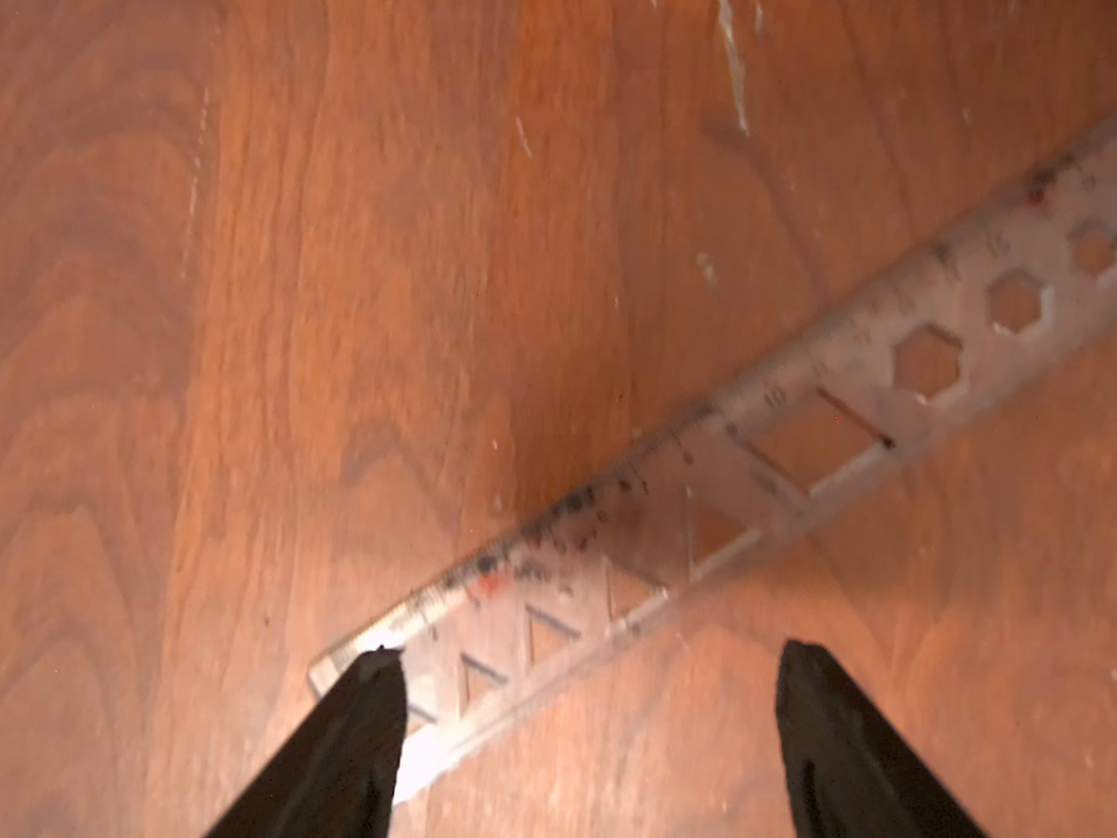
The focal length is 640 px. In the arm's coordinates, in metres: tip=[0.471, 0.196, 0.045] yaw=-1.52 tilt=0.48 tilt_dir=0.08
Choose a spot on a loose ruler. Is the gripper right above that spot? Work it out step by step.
Loose ruler: at (653, 499)
Where the gripper would land: (607, 604)
Offset right in the image ≈ 0.009 m
Offset up in the image ≈ 0.020 m
Image right, in the arm's axes = (cos(yaw), sin(yaw)) = (cos(-1.52), sin(-1.52)) = (0.051, -0.999)
Image up, in the arm's axes = (-sin(yaw), cos(yaw)) = (0.999, 0.051)
Move = offset right × image right + offset up × image up = 0.009 × (0.051, -0.999) + 0.020 × (0.999, 0.051) = (0.020, -0.008) m
New position = tip + move = (0.471, 0.196) + (0.020, -0.008) = (0.491, 0.188) m
Distance to move = √(0.020² + (-0.008)²) = 0.022 m
Lined up (within 0.02 m)? 0.022 ≥ 0.02, so no
